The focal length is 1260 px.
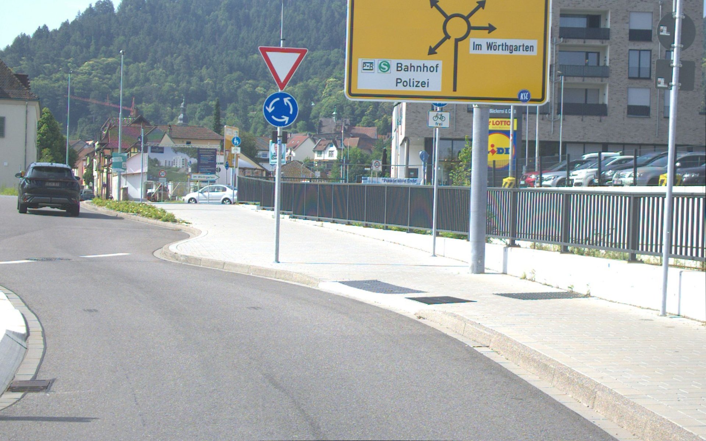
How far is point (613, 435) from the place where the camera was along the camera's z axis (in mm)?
7714

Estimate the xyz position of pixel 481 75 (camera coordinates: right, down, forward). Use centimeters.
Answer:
(200, -213, 1923)

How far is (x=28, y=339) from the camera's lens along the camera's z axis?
11531mm

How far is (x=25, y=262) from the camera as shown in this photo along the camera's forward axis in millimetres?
20806

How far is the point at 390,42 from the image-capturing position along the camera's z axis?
1934 cm

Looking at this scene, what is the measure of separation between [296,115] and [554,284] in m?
5.89

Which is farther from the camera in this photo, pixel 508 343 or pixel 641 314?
pixel 641 314

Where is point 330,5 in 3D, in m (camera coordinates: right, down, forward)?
(-0.31, -3.21, 19.28)

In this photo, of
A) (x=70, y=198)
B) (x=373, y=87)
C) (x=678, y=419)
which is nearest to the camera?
(x=678, y=419)

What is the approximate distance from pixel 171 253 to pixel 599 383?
53.1 feet

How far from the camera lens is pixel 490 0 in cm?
1921

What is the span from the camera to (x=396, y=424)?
25.8ft

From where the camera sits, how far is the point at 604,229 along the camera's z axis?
1606 cm

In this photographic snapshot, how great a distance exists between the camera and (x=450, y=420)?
26.6ft

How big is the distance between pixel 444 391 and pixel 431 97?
1065 cm

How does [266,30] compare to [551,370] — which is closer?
[551,370]

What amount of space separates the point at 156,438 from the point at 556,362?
349 cm

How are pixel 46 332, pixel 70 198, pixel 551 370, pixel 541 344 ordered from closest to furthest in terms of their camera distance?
pixel 551 370
pixel 541 344
pixel 46 332
pixel 70 198

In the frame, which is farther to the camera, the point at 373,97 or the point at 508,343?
the point at 373,97

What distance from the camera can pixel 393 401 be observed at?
871 cm

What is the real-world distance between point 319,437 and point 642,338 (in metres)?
4.72

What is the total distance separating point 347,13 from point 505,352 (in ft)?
31.4

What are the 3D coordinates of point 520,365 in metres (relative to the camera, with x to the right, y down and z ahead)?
(1.40, 1.22, 10.34)
